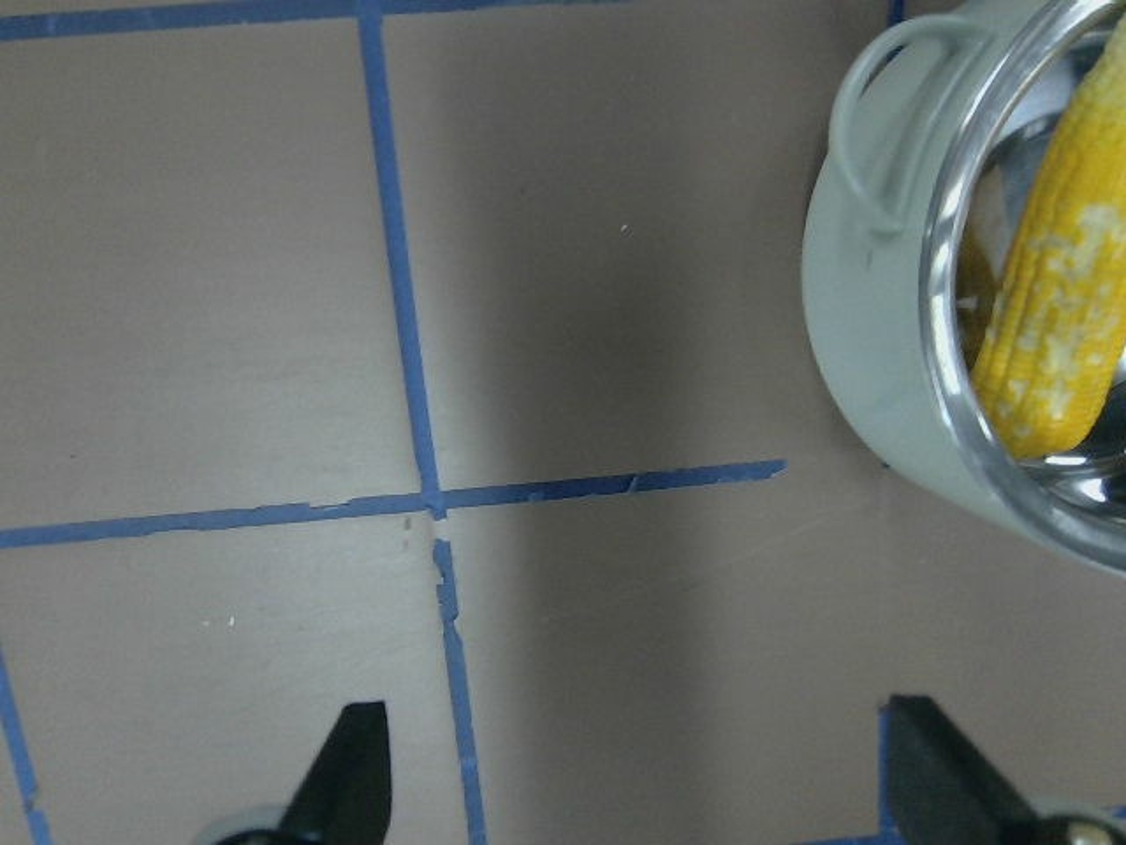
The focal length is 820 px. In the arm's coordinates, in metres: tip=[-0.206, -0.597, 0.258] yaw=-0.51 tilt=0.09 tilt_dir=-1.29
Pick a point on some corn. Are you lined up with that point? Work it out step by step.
Corn: pixel (1052, 342)
Going straight down, the gripper lands at: (562, 448)
Gap right in the image ≈ 0.188 m
Gap up in the image ≈ 0.058 m
Image right, in the arm's axes = (cos(yaw), sin(yaw)) = (cos(-0.51), sin(-0.51)) = (0.873, -0.488)
Image up, in the arm's axes = (-sin(yaw), cos(yaw)) = (0.488, 0.873)
Move = gap right × image right + gap up × image up = 0.188 × (0.873, -0.488) + 0.058 × (0.488, 0.873) = (0.192, -0.041) m
New position = tip + move = (-0.206, -0.597) + (0.192, -0.041) = (-0.014, -0.638) m
Length of the move = √(0.192² + (-0.041)²) = 0.196 m
Lined up (within 0.02 m)? 0.196 ≥ 0.02, so no
